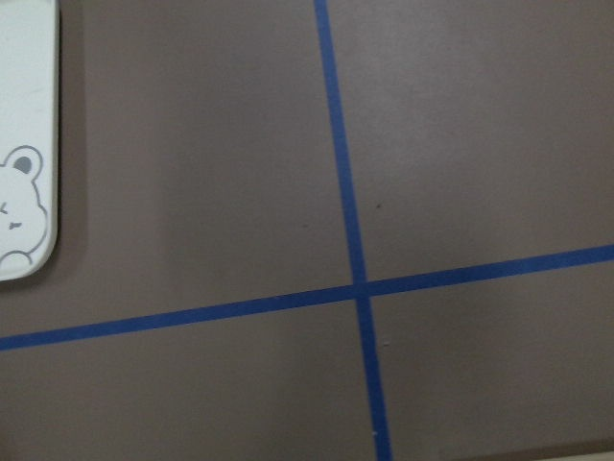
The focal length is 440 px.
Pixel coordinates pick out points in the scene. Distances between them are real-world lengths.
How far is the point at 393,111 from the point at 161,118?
184 millimetres

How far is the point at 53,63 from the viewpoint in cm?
37.9

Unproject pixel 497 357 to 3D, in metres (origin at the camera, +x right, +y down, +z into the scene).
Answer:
(0.124, 0.084, 0.291)

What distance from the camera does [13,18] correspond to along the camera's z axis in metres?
0.395

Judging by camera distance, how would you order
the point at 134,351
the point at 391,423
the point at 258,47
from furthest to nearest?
the point at 258,47
the point at 134,351
the point at 391,423

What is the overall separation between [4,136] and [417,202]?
0.344m

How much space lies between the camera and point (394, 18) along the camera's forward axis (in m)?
0.347

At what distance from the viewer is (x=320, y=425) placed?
297mm

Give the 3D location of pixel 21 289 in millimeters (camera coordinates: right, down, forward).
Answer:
(-224, 47, 346)

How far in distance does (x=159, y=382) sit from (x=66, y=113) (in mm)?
234

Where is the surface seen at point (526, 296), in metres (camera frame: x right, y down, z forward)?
(0.145, 0.045, 0.295)

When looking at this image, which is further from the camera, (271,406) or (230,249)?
(230,249)

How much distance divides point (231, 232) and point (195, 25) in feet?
0.595

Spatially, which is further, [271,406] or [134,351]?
[134,351]

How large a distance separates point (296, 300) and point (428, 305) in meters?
0.091

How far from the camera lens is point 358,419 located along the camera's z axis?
29.5cm

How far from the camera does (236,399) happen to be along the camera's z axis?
308 millimetres

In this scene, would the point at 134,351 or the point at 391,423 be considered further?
the point at 134,351

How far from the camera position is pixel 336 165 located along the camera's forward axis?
331 millimetres

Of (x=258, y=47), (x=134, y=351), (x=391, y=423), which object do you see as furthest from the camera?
(x=258, y=47)

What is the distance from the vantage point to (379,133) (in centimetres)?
33.1

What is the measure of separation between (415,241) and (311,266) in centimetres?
7.6

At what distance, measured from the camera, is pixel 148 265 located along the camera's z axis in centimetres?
33.6
